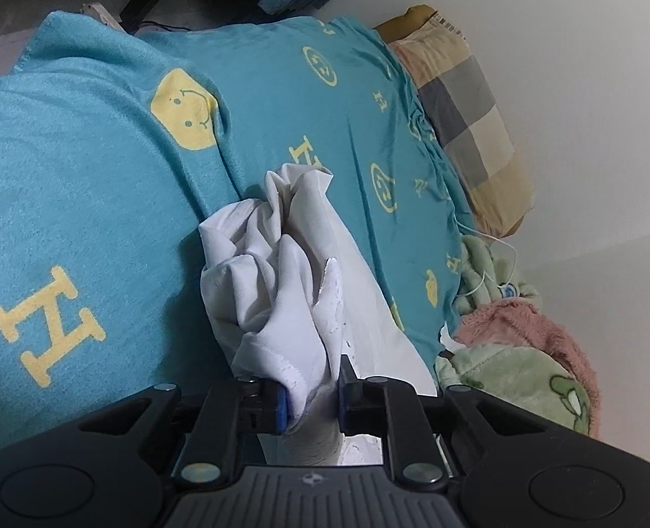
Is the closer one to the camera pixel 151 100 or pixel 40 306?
pixel 40 306

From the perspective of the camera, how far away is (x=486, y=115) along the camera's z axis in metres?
1.015

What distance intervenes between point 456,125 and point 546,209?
2.086 feet

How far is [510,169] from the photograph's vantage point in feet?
3.598

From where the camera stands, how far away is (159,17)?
80.2cm

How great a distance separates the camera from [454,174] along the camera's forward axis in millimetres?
956

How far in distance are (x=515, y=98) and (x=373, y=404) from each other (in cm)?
138.2

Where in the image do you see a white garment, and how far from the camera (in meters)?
(290, 287), 0.149 meters

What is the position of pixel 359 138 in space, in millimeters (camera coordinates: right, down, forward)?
(50, -180, 527)

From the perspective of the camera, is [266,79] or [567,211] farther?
[567,211]

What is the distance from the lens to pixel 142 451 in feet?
0.208

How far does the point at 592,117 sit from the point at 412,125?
84.5cm

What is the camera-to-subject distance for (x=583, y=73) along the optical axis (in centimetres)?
99.1

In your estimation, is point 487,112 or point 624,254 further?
point 624,254

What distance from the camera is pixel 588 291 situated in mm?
1203

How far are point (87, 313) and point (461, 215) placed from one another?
0.989 meters

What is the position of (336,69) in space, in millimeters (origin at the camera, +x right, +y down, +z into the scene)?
(21, -312, 555)

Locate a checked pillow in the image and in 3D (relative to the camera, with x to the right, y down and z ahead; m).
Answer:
[467, 121], at (0.413, -0.412, 0.989)

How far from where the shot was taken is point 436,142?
93.1 centimetres

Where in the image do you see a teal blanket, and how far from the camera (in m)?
(55,202), 0.159 m
